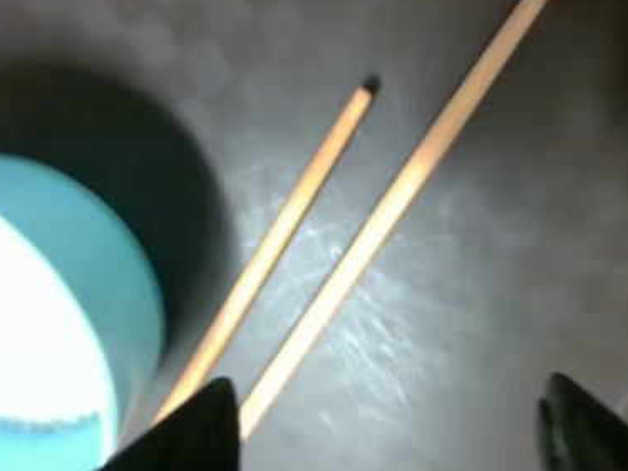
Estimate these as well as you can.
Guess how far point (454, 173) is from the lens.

5.9 in

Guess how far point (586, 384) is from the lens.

6.2 in

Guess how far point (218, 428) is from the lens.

3.3 in

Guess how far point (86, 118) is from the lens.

7.0 in

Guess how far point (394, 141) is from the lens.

5.9 in

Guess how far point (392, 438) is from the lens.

7.3 in

